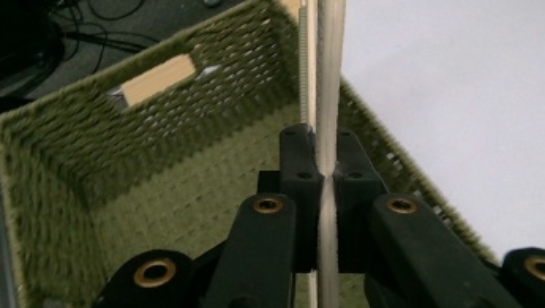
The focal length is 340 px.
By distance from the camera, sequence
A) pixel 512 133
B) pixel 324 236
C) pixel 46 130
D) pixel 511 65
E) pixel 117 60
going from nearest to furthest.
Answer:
pixel 324 236 < pixel 46 130 < pixel 512 133 < pixel 511 65 < pixel 117 60

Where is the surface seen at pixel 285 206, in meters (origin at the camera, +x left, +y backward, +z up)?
(-0.003, -0.076, -0.012)

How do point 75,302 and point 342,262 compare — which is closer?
point 342,262

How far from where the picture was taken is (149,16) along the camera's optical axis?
1453 millimetres

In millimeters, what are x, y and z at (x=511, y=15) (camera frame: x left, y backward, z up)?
(-300, -411, 175)

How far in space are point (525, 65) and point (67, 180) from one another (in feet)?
1.668

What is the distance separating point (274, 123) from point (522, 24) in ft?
1.087

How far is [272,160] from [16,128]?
22.3cm

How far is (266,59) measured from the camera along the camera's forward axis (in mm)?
369

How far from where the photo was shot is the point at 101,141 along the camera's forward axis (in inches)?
13.73

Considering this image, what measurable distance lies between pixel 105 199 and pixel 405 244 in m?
0.364

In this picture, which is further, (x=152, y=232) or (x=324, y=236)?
(x=152, y=232)

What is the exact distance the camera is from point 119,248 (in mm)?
341

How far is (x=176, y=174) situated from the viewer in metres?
0.368

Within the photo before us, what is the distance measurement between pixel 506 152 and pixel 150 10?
149.0 cm

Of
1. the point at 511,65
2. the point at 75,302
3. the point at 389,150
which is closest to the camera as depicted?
the point at 389,150

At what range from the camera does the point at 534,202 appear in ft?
1.011

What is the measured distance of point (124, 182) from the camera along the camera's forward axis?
37.2 cm

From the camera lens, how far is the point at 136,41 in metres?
1.394

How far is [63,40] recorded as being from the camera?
1.448m

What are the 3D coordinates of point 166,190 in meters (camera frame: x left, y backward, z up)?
(0.109, -0.361, -0.038)

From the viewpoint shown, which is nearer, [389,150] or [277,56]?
[389,150]

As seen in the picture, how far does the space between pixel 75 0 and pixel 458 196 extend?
1767mm
